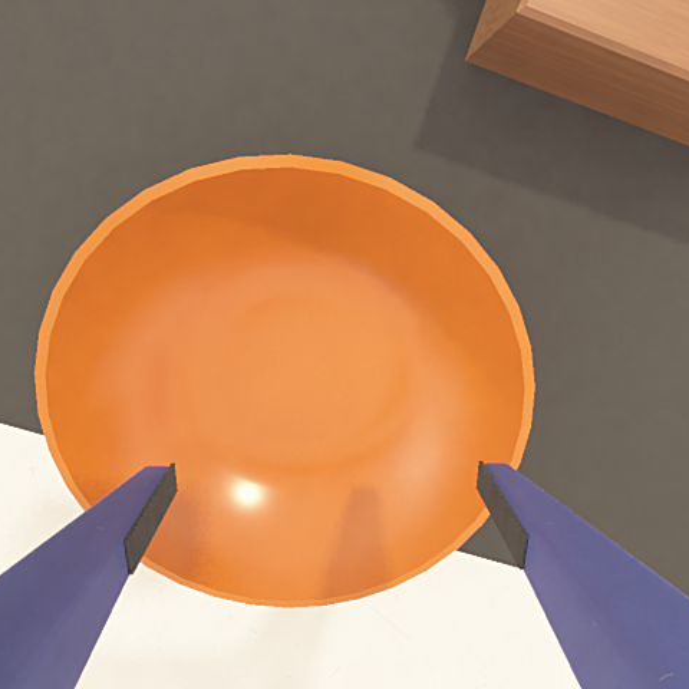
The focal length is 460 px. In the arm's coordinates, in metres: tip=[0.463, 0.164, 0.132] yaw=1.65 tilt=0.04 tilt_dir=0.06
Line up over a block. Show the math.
Block: pixel (659, 65)
Going straight down, the gripper lands at: (327, 363)
Gap right in the image ~ 0.081 m
Gap up in the image ~ 0.093 m
Image right, in the arm's axes = (cos(yaw), sin(yaw)) = (cos(1.65), sin(1.65)) = (-0.079, 0.997)
Image up, in the arm's axes = (-sin(yaw), cos(yaw)) = (-0.997, -0.079)
Move = gap right * image right + gap up * image up = 0.081 * (-0.079, 0.997) + 0.093 * (-0.997, -0.079) = (-0.099, 0.073) m
New position = tip + move = (0.463, 0.164) + (-0.099, 0.073) = (0.364, 0.237) m
Distance to move = sqrt((-0.099)**2 + 0.073**2) = 0.123 m
Already lined up (within 0.02 m)? 0.123 >= 0.02, so no
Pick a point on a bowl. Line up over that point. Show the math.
Bowl: pixel (287, 376)
Going straight down, the gripper lands at: (327, 363)
Gap right in the image ~ -0.016 m
Gap up in the image ~ -0.006 m
Image right, in the arm's axes = (cos(yaw), sin(yaw)) = (cos(1.65), sin(1.65)) = (-0.079, 0.997)
Image up, in the arm's axes = (-sin(yaw), cos(yaw)) = (-0.997, -0.079)
Move = gap right * image right + gap up * image up = -0.016 * (-0.079, 0.997) + (-0.006) * (-0.997, -0.079) = (0.007, -0.015) m
New position = tip + move = (0.463, 0.164) + (0.007, -0.015) = (0.470, 0.149) m
Distance to move = sqrt(0.007**2 + (-0.015)**2) = 0.017 m
Already lined up (within 0.02 m)? 0.017 < 0.02, so yes
